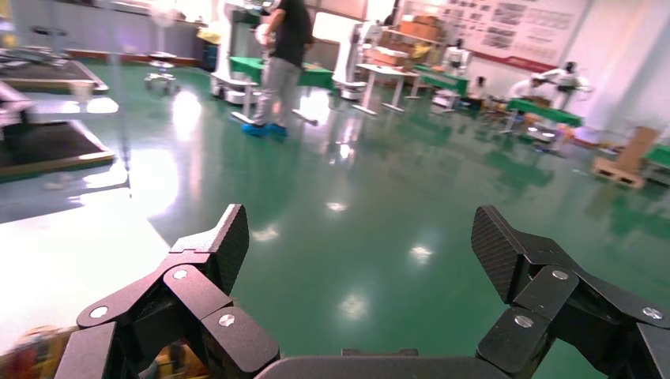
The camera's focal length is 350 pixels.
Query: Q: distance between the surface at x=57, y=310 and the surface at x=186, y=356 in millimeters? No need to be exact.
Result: 554 millimeters
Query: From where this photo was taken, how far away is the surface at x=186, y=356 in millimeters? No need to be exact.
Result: 355 millimeters
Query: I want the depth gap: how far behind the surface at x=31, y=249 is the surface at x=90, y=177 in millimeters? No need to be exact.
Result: 1034 millimeters
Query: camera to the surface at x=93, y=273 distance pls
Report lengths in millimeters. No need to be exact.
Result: 817 millimeters
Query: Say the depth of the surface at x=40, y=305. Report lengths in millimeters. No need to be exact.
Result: 708 millimeters
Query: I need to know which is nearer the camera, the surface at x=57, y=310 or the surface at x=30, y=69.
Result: the surface at x=57, y=310
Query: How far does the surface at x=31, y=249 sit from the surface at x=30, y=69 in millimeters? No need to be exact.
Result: 1334 millimeters
